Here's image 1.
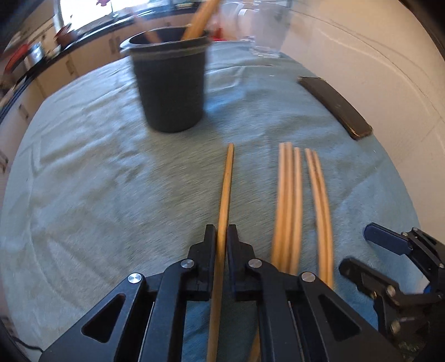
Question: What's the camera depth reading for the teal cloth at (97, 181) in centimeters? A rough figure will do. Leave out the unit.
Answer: 14

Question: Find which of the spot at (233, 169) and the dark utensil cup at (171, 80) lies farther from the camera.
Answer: spot at (233, 169)

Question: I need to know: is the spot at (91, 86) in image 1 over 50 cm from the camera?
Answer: no

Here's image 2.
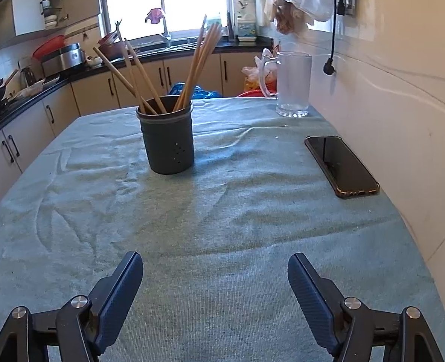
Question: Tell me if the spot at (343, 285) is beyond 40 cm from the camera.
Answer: no

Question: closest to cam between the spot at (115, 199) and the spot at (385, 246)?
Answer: spot at (385, 246)

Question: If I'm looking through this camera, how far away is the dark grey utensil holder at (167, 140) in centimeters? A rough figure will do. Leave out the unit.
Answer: 31

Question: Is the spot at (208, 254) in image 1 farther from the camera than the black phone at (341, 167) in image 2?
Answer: no

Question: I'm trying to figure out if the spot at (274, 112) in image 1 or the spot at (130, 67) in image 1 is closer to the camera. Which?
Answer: spot at (274, 112) in image 1

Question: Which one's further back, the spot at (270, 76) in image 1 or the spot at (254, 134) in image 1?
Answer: spot at (270, 76) in image 1

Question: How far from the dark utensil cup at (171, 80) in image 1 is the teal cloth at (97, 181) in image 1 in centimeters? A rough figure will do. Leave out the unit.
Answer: 12

